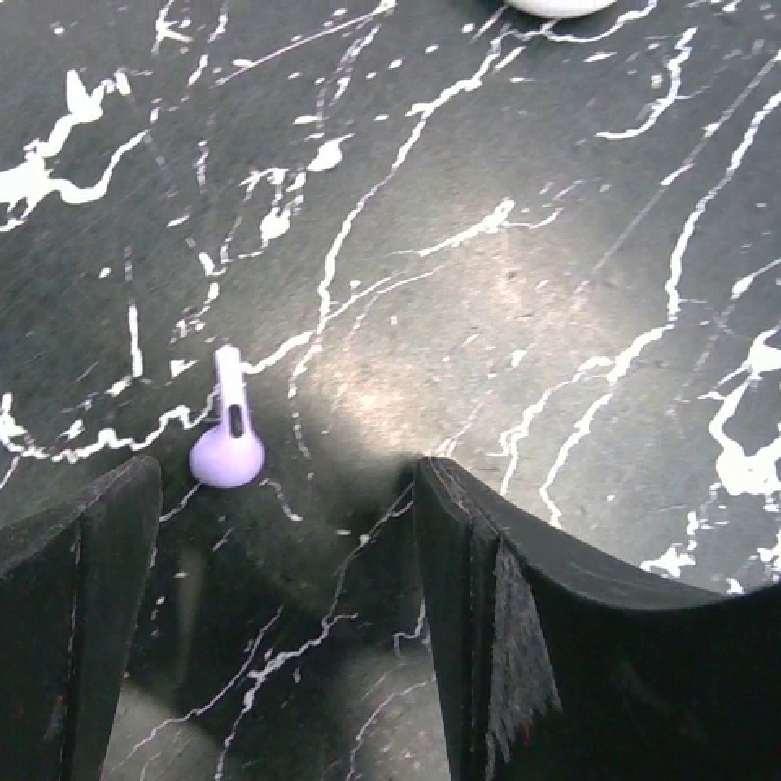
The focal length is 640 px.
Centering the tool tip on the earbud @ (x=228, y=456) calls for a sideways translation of 13mm left.
